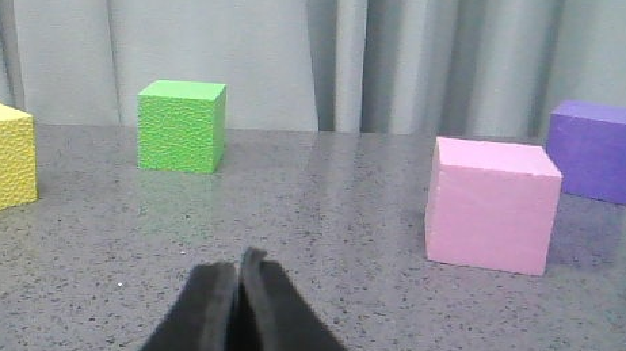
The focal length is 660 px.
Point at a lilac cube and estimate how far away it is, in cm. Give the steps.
Position in the image: (594, 140)
Edges: (584, 196), (600, 105)
Apparent size = √((600 − 584)² + (196 − 105)²) = 92 px
Real size ≈ 7.1 cm
Depth = focal length × real size ÷ apparent size = 660 × 7.1 ÷ 92 = 50.9 cm
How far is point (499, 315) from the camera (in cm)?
33.2
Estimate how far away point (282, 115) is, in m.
0.656
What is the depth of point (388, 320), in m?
0.322
